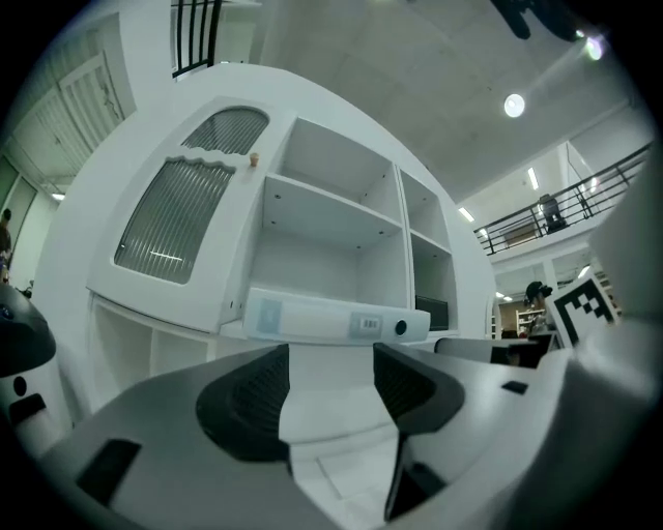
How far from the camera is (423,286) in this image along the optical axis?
634mm

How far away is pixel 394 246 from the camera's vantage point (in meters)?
0.460

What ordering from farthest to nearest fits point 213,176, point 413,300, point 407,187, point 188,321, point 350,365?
point 407,187 > point 350,365 > point 413,300 > point 213,176 > point 188,321

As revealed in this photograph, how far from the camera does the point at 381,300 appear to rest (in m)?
0.461

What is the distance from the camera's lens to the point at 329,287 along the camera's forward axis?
0.564 metres

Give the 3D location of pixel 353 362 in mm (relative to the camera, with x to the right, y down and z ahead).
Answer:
(88, 363, 533)

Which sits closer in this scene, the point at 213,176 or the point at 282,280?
the point at 213,176

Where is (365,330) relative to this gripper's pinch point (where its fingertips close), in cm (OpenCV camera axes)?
(4.5, 4.5, 11.6)

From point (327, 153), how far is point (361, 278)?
51.7 cm

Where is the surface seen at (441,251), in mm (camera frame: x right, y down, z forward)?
(429, -60, 529)

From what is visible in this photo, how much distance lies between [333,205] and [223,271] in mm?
292

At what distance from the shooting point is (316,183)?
0.666 meters

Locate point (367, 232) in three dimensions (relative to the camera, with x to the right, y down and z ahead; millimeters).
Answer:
(117, -109, 487)

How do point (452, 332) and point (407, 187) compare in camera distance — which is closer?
point (452, 332)

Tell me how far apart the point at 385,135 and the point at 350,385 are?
1.979m

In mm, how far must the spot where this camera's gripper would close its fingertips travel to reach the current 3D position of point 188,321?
227

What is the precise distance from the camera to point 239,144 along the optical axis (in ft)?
0.941

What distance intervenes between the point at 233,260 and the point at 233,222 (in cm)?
6.9

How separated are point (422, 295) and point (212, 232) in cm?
74.9

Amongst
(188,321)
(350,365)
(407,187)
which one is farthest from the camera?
(407,187)

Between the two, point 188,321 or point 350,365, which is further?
point 350,365

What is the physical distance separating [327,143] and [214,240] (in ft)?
1.769

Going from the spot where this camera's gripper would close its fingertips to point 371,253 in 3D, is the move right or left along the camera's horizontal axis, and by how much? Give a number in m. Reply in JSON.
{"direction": "right", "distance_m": 0.144}

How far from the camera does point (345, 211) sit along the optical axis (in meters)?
0.402

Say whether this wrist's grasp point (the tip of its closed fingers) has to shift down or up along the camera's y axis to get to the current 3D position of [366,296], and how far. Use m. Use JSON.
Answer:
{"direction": "down", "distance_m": 0.053}

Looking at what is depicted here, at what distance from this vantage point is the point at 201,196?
23.1cm

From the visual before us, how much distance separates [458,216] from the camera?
144.9 centimetres
